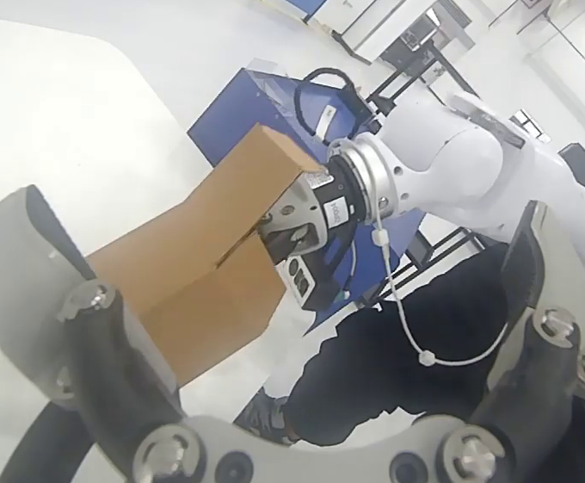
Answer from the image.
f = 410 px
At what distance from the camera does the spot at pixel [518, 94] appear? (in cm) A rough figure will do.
Around 623 cm
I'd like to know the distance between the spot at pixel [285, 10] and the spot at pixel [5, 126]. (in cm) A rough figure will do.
Around 511 cm
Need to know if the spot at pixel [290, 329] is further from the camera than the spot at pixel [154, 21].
No
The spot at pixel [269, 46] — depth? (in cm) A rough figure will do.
Around 376 cm
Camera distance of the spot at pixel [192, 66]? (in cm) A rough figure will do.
Around 248 cm
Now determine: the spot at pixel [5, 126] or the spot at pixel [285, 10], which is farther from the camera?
The spot at pixel [285, 10]
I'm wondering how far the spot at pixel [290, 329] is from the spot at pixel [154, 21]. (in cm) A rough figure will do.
Around 256 cm
